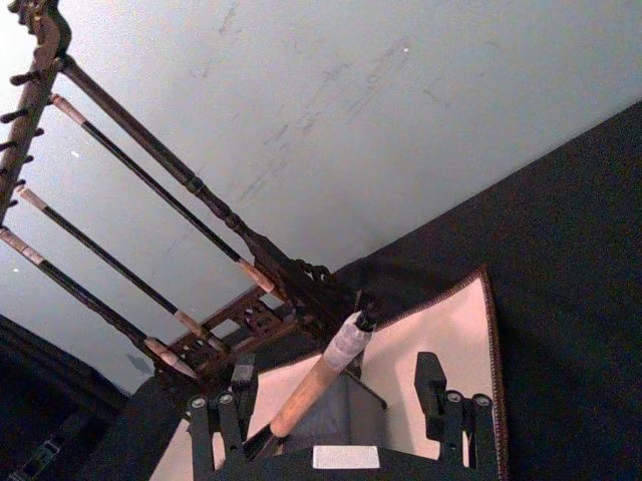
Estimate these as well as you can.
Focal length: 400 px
Q: Estimate how far from the lens the handle at pixel 322,377 is. Report lengths in centimeters.
A: 20.9 cm
Q: Please compute the straight-line distance between pixel 409,220 and the handle at pixel 322,377. Report lengths in centimeters.
A: 28.3 cm
Q: Depth of pixel 123,456 from the viewer in centimeters?
A: 68.5 cm
Q: Estimate how far pixel 120,257 lies from pixel 251,162 in the physical scene. Report lengths in centimeters.
A: 34.7 cm
Q: depth from camera for pixel 471,370
Report lengths in centimeters.
A: 24.2 cm
Q: Find the distance between pixel 200,312 and the camera. Report lengths in centimeters.
A: 70.8 cm
Q: Along the camera's depth axis, how much farther is pixel 120,257 than pixel 251,162 in centimeters?
A: 20.0 cm
Q: Tell me the distance from the camera to pixel 98,46. Report lengths in centimeters.
A: 42.7 cm
